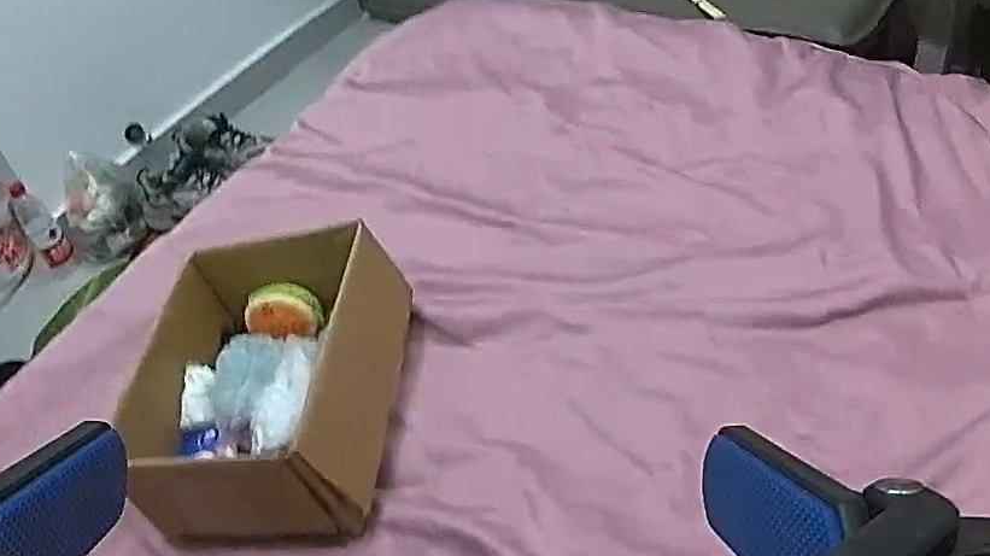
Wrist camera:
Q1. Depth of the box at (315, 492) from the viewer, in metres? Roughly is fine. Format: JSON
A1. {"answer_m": 0.50}

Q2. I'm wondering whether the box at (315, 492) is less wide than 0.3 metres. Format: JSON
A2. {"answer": true}

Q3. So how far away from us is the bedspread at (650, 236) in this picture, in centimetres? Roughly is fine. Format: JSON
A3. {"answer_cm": 66}

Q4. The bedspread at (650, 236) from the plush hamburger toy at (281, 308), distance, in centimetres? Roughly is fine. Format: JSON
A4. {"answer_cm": 28}

